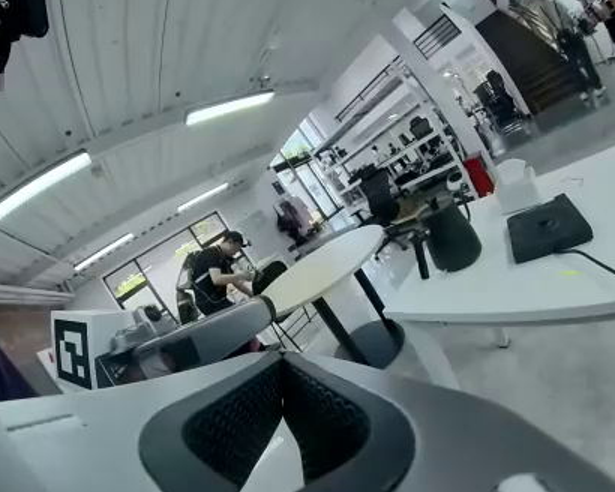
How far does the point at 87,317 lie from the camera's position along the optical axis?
0.381 feet

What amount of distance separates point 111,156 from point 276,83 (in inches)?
94.12

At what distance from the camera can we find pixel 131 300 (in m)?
4.039

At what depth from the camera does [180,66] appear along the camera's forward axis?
5.054 feet

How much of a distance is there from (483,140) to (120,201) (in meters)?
5.335

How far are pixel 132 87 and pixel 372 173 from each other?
2.910m

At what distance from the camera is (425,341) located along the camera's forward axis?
57.2 cm

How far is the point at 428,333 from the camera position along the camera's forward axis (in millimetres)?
560

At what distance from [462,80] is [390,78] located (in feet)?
18.994

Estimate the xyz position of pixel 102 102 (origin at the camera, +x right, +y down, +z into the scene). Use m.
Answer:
(-1.703, -1.212, 1.264)

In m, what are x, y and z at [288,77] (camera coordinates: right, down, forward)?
(-0.229, -2.467, 2.836)

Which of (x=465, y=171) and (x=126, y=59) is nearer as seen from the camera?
(x=126, y=59)

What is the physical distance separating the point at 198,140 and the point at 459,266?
3463mm

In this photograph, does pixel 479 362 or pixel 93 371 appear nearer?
pixel 93 371

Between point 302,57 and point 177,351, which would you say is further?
point 302,57

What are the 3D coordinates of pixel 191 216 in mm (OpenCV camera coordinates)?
(-2550, -637, 4577)

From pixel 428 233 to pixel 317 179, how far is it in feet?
16.148

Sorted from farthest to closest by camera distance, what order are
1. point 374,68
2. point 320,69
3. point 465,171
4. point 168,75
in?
1. point 374,68
2. point 320,69
3. point 465,171
4. point 168,75

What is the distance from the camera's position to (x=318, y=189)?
520.4cm

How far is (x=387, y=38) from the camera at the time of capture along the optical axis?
2.307m

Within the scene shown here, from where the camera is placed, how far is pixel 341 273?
42.02 inches

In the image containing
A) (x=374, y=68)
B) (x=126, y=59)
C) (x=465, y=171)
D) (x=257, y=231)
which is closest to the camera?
(x=126, y=59)

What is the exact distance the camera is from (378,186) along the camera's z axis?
2936 mm
